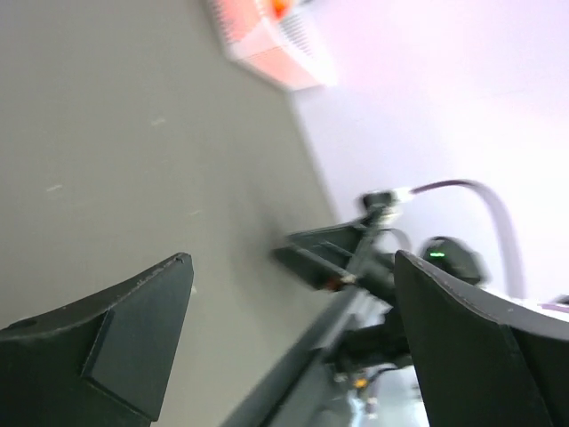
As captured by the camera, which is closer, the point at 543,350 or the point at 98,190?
the point at 543,350

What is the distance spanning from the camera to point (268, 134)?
0.656 meters

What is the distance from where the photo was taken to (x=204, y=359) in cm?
31.5

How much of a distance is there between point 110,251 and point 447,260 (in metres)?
0.339

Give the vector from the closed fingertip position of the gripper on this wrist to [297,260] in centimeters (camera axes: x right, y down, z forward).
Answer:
(1.1, 4.6, 34.4)

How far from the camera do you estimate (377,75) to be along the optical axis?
815 millimetres

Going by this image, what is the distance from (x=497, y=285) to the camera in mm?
765

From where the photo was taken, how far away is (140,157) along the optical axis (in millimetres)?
336

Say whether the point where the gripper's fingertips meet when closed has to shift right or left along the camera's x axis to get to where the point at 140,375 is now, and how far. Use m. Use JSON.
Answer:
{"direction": "left", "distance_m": 0.044}

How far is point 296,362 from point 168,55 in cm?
43.5

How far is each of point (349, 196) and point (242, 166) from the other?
1.342 feet

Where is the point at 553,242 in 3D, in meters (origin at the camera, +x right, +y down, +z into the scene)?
(0.554, 0.059, 0.719)

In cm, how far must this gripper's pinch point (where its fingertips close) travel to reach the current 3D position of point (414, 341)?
5.7

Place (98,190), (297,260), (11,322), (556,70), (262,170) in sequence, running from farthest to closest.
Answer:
(556,70)
(262,170)
(297,260)
(98,190)
(11,322)

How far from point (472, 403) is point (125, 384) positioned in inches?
3.46

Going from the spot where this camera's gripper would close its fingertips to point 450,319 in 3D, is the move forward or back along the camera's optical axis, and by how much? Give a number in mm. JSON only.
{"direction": "back", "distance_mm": 55}

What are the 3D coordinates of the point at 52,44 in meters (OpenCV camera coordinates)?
(-0.201, -0.144, 0.292)

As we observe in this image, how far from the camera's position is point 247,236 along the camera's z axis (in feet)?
1.512

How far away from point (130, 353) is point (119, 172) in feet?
0.821

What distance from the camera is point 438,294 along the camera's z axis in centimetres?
10.1

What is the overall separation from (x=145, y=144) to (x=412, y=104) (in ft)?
2.110

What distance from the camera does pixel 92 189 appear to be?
0.906 feet

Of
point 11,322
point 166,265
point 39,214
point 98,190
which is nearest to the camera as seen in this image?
point 166,265

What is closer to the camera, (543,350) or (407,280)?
(543,350)

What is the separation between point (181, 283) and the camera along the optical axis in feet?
0.442

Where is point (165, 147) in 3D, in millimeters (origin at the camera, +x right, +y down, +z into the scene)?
(-134, -73, 377)

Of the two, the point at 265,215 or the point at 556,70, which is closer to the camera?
the point at 265,215
